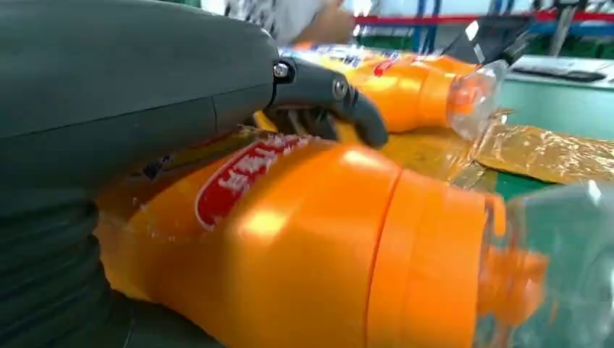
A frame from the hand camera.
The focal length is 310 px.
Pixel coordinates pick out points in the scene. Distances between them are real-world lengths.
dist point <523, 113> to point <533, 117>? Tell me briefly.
About 2.0 cm apart.
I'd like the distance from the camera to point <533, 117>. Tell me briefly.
42.3 cm.
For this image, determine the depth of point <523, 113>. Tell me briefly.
Looks like 44.2 cm.
